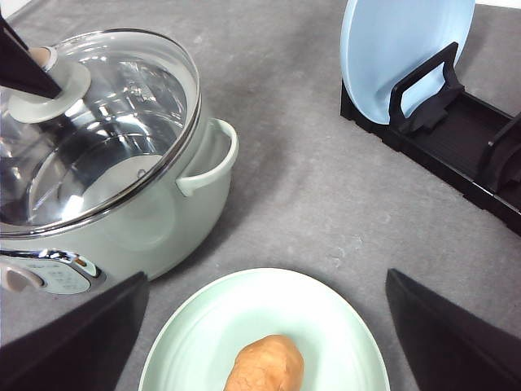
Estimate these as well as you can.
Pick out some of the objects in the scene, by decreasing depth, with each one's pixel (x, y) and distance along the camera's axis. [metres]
light green electric pot: [120, 173], 0.439 m
black dish rack: [469, 143], 0.422 m
light blue plate: [382, 41], 0.397 m
light green plate: [196, 349], 0.332 m
orange bread roll: [274, 362], 0.273 m

